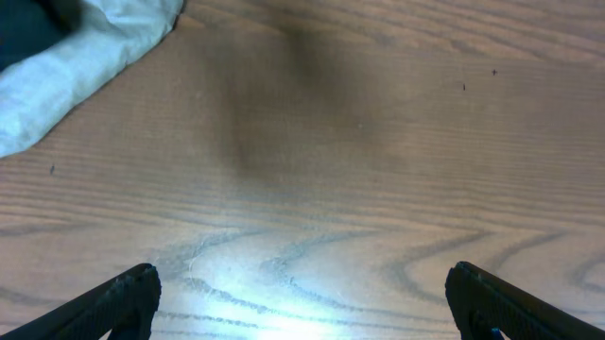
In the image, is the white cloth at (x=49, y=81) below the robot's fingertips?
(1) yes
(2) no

2

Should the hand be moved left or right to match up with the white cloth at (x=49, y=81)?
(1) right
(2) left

2

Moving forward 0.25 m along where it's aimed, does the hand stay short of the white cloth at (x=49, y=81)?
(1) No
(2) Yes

1

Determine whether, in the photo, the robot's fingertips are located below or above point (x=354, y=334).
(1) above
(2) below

1

